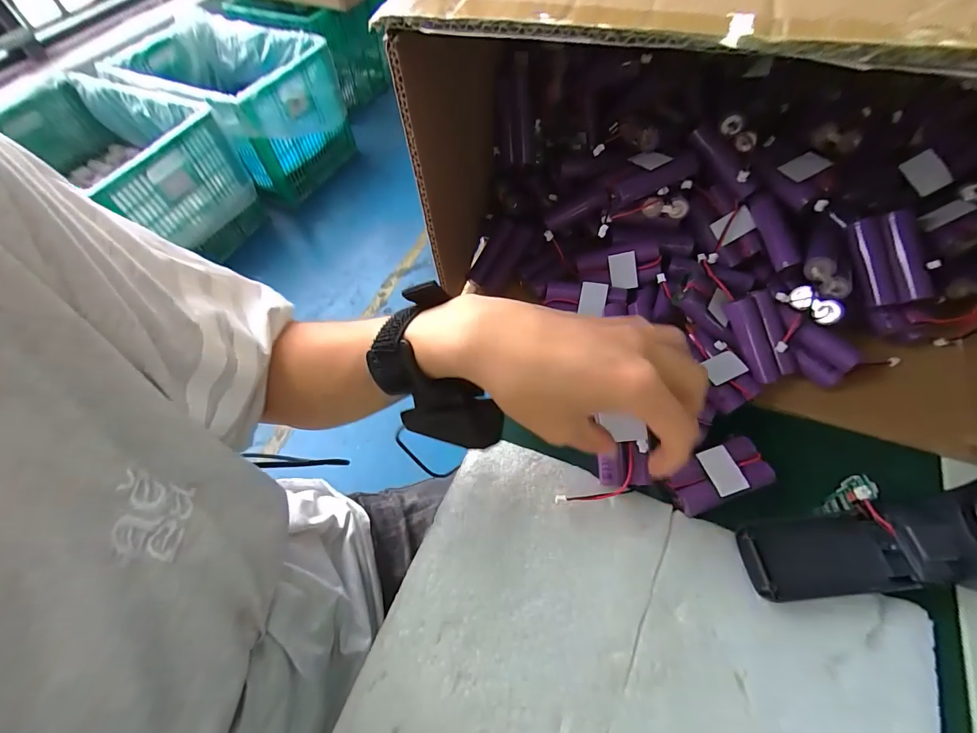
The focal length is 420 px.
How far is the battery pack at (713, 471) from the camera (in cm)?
27.8
